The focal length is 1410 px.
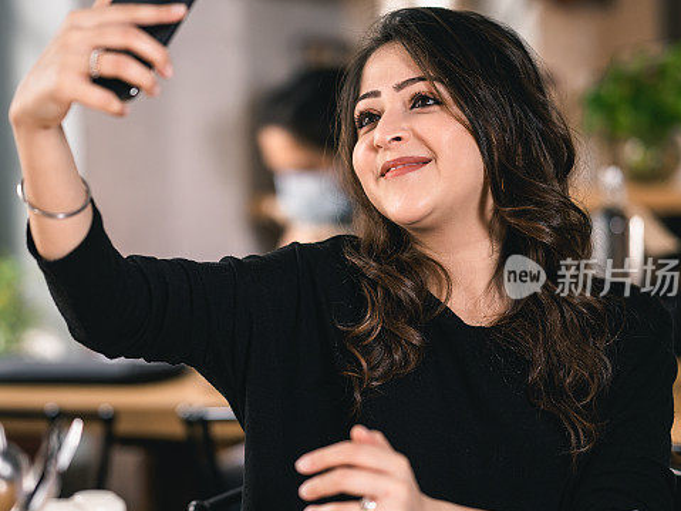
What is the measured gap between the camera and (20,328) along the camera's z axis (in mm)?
3772

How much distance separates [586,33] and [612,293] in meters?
3.62

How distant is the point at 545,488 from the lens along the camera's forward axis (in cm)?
159

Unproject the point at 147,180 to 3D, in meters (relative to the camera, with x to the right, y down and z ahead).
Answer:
(-0.54, -0.21, 3.88)

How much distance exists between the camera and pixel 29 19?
3.86 meters

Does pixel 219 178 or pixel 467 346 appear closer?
pixel 467 346

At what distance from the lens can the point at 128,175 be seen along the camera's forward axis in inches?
151

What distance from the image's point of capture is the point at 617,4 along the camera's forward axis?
17.7 ft

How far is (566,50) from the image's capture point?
5.11 meters

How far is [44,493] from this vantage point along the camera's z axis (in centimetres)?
106

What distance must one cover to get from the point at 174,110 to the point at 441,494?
2.54 m

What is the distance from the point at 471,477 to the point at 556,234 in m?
0.34

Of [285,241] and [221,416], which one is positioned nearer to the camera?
[221,416]

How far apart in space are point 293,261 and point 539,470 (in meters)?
0.39

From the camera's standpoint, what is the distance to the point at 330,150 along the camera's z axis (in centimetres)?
364

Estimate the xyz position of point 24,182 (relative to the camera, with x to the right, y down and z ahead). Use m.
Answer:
(-0.31, -0.07, 1.36)

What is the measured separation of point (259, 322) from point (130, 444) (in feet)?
4.24

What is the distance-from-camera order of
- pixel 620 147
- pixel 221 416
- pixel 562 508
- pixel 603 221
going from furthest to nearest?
pixel 620 147 > pixel 603 221 > pixel 221 416 > pixel 562 508

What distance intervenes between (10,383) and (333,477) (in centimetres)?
191

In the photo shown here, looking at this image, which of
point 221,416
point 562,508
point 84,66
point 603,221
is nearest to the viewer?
point 84,66

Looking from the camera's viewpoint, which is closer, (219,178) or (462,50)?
(462,50)

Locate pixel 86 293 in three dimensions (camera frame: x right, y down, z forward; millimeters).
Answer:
(-258, 39, 1416)

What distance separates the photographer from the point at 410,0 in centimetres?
532
